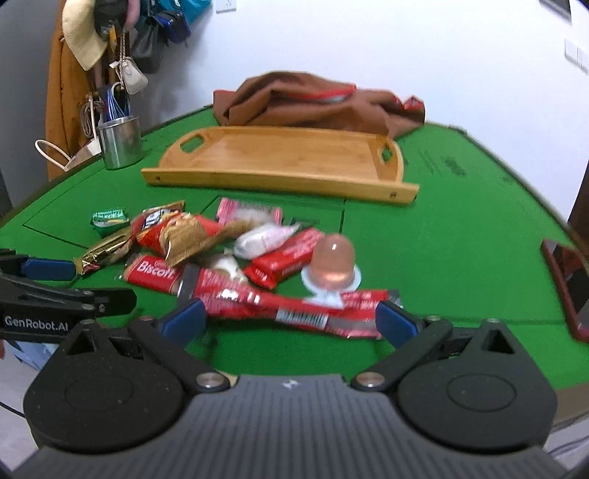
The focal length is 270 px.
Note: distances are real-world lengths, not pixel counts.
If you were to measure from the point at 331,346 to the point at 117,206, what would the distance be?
0.327 meters

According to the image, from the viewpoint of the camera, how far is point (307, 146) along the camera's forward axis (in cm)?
47.8

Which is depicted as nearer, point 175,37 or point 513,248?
point 513,248

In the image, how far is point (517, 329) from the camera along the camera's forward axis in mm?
160

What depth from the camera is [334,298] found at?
178mm

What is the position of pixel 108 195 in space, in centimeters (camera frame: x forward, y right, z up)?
(35.3, -28.1, 6.0)

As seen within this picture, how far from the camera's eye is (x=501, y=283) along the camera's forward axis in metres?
0.206

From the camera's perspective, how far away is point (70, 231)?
0.271 meters

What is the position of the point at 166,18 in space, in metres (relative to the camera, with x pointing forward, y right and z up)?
(0.614, -0.402, 0.700)

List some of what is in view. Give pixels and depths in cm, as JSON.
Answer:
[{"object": "jelly cup", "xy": [333, 264], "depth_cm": 20.2}]

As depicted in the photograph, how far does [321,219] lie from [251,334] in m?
0.159

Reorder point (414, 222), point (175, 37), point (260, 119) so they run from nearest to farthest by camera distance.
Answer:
point (414, 222)
point (260, 119)
point (175, 37)

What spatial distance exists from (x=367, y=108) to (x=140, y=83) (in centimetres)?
71.5

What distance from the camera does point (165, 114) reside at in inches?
42.52

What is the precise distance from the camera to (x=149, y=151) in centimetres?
52.6

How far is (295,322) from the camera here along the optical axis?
16.6cm

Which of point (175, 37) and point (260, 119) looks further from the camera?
point (175, 37)

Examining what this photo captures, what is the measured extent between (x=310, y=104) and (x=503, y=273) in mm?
449
